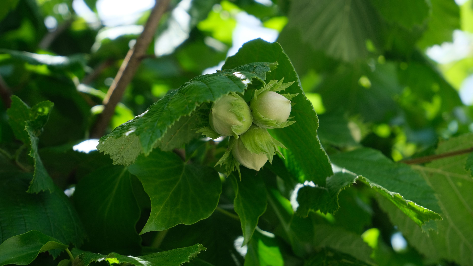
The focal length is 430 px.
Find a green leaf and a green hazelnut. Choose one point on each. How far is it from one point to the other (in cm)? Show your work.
Green leaf: pixel (176, 109), depth: about 17.2 cm
Green hazelnut: pixel (230, 116), depth: about 18.1 cm
Difference across the image: about 2.2 cm
Depth difference = 18.1 - 17.2 = 0.9 cm
Total distance = sqrt(difference across the image^2 + depth difference^2) = sqrt(2.2^2 + 0.9^2) = 2.4 cm
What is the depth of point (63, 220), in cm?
22.7
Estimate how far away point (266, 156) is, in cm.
19.7
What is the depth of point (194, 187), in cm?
21.3
